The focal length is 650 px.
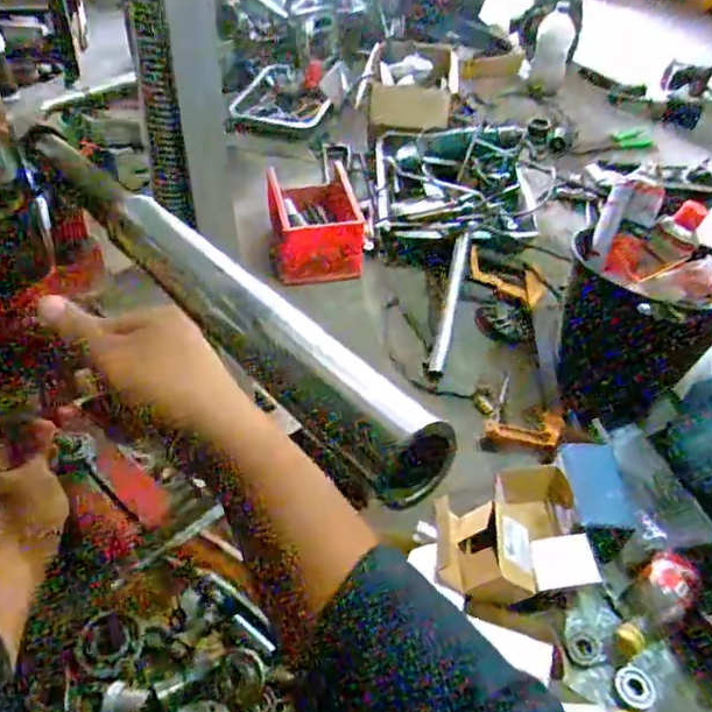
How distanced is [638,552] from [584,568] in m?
0.078

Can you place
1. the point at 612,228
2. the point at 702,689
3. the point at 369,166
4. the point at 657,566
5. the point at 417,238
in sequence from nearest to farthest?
the point at 702,689 → the point at 657,566 → the point at 612,228 → the point at 417,238 → the point at 369,166

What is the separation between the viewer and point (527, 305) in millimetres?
1105

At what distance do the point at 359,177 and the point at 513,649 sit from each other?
1051mm

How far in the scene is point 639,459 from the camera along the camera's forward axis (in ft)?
2.774

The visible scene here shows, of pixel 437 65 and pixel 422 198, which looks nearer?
pixel 422 198

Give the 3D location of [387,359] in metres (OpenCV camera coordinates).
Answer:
(0.049, 0.005, 1.029)

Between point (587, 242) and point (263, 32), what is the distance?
102.8 cm

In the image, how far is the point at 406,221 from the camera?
1211 mm

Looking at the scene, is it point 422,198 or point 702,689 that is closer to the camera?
point 702,689

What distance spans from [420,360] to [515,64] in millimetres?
1171

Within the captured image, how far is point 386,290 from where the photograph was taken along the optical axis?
1146 mm

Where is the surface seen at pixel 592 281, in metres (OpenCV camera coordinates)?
(0.313, -0.100, 0.870)

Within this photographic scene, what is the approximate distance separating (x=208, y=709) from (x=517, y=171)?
3.649 feet

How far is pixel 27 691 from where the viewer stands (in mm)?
626

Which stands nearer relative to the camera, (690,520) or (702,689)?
(702,689)

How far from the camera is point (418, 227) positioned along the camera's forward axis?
3.929 feet

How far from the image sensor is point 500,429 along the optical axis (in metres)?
0.922

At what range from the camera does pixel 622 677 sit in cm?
72.3

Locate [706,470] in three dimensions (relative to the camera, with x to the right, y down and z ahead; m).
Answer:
(0.407, 0.132, 0.772)

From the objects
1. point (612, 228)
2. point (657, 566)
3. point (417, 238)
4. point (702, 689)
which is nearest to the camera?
point (702, 689)

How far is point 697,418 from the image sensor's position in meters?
0.767

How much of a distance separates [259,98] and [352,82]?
227mm
